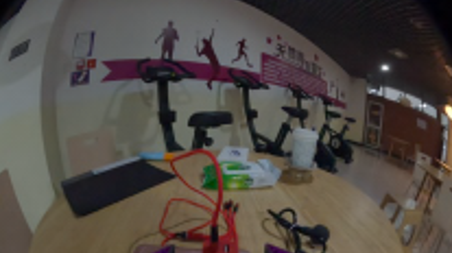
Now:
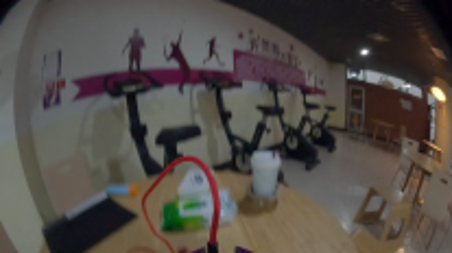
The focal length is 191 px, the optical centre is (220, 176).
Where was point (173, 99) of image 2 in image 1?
[201, 93]
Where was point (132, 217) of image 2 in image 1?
[168, 177]
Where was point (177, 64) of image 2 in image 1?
[208, 60]
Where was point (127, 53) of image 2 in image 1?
[160, 43]
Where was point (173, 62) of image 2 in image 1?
[204, 57]
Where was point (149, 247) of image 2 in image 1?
[190, 200]
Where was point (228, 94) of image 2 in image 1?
[254, 94]
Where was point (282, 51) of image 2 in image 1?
[307, 60]
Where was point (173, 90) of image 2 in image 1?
[202, 84]
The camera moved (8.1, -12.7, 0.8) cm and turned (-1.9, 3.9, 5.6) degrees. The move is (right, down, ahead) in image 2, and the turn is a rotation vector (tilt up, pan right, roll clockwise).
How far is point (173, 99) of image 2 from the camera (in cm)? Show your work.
In image 1: (201, 93)
Lens distortion: too large to triangulate
Estimated depth: about 207.4 cm
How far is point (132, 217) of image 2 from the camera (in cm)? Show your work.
In image 1: (168, 177)
Lens distortion: too large to triangulate
Estimated depth: about 53.0 cm
